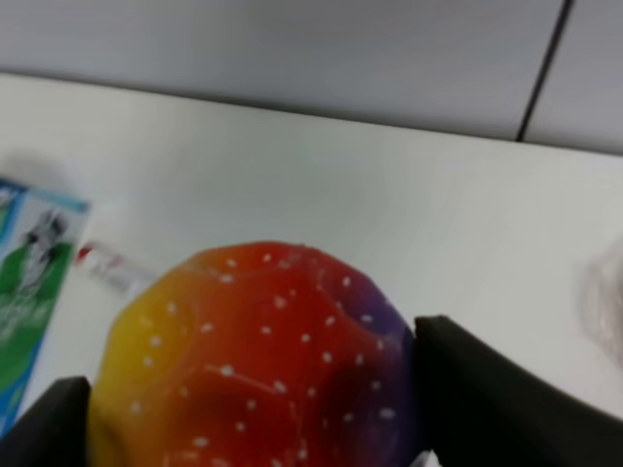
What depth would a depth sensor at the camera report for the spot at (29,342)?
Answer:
Roughly 34.9 cm.
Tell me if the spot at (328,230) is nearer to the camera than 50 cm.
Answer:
yes
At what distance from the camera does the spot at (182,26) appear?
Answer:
Its depth is about 31.9 cm.
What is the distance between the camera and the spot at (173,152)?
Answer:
Its depth is about 36.8 cm.
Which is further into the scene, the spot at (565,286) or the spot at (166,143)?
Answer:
The spot at (166,143) is deeper.
